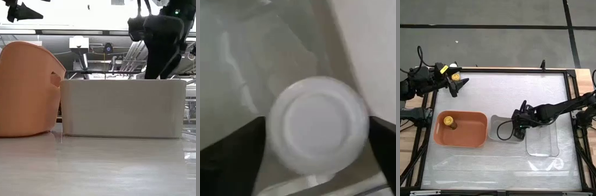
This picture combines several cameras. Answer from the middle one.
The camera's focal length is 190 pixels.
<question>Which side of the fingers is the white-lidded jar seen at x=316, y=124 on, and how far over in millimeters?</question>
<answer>2 mm left.</answer>
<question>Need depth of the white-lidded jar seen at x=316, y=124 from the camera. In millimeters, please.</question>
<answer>The depth is 92 mm.</answer>
